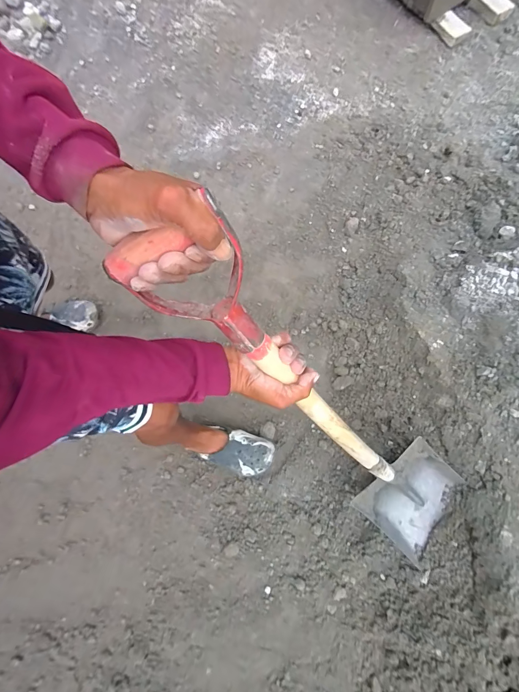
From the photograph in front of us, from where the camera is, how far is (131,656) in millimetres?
882

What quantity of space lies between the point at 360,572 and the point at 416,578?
140 mm

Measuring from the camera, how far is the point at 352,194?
1.168m

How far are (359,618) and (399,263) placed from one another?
985 mm

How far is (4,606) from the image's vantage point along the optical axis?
3.070 ft

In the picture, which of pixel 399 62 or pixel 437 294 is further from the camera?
pixel 399 62

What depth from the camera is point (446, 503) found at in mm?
850

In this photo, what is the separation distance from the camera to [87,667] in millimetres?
889

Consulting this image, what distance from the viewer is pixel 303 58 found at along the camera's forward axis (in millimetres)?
1337

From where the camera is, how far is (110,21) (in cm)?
145.0

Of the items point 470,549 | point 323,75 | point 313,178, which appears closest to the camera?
point 470,549

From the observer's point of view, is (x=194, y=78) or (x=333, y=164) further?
(x=194, y=78)

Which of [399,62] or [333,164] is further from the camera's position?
[399,62]

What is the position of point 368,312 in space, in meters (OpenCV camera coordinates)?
(0.334, -0.102, 1.024)

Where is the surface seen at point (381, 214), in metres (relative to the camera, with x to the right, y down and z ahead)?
(0.403, -0.433, 1.100)

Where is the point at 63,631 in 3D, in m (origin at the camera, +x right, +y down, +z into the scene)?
(-0.538, 0.784, 0.913)

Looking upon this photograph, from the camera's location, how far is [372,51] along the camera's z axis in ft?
4.419

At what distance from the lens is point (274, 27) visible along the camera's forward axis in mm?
1403

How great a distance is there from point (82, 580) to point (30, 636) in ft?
0.607

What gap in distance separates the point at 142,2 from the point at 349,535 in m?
2.228

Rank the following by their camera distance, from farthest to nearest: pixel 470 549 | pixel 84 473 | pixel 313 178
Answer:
pixel 313 178 → pixel 84 473 → pixel 470 549

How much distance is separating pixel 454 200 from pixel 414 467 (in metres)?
0.890

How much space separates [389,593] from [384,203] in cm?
115.6
